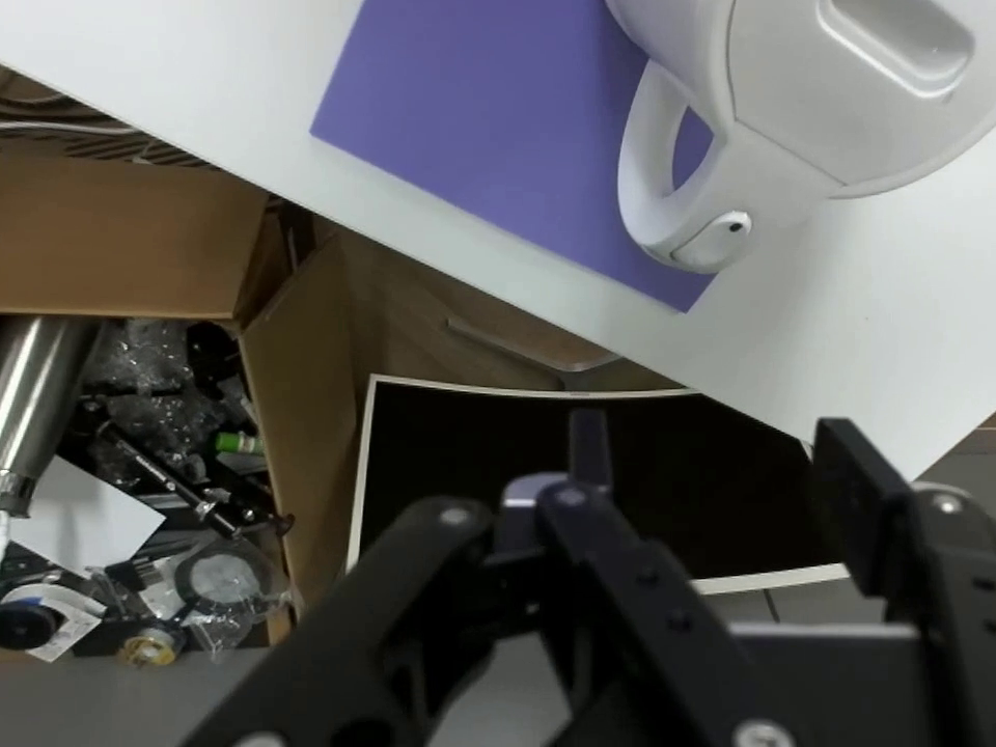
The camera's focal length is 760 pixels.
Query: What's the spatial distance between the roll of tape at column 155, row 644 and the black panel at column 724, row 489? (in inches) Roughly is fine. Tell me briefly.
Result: Best guess: 34 inches.
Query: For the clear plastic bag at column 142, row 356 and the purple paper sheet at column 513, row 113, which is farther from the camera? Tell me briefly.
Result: I'd go with the clear plastic bag.
